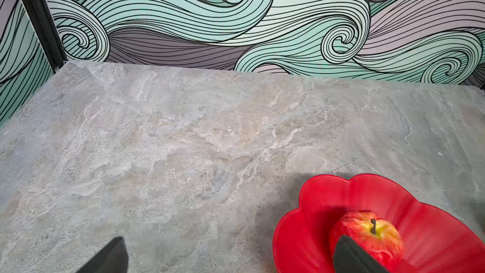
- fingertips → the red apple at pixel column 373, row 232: 219 millimetres
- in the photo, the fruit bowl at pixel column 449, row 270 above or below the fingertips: Below
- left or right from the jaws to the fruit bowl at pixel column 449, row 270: Right
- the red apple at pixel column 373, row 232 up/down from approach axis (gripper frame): 122 millimetres down
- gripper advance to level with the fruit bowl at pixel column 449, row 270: 96 millimetres
